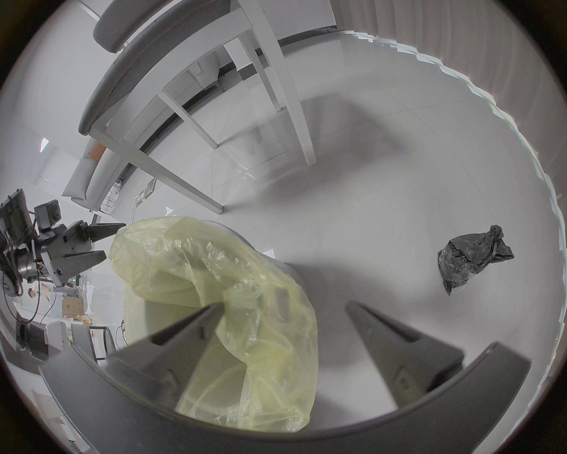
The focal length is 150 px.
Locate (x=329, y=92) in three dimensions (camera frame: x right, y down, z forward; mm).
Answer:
(198, -577, 505)

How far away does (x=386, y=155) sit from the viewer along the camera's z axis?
349 mm

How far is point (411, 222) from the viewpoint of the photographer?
28.4 cm

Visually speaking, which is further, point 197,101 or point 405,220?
point 197,101

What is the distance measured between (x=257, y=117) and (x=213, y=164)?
29.1 cm

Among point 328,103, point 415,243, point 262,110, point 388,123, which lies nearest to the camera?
point 415,243

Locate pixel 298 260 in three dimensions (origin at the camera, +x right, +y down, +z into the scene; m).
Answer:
(0.036, 0.077, 0.354)

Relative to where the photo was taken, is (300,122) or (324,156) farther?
(324,156)

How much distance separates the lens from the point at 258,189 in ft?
1.506

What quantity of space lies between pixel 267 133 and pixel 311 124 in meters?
0.171

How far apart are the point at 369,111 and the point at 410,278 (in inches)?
21.04

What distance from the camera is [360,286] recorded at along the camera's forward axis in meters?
0.289

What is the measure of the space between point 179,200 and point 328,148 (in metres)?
0.649

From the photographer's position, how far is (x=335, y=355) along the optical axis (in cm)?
25.8

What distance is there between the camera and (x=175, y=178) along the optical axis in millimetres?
322

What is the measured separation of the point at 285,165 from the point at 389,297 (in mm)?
441

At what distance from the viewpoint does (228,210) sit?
47.8 centimetres

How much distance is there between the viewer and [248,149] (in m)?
0.539

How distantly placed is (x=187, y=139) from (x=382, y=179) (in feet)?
3.633

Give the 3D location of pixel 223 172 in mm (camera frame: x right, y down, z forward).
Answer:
(-233, -214, 552)

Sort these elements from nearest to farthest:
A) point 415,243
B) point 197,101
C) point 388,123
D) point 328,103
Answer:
point 415,243 → point 388,123 → point 328,103 → point 197,101

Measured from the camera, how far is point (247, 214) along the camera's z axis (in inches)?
17.48
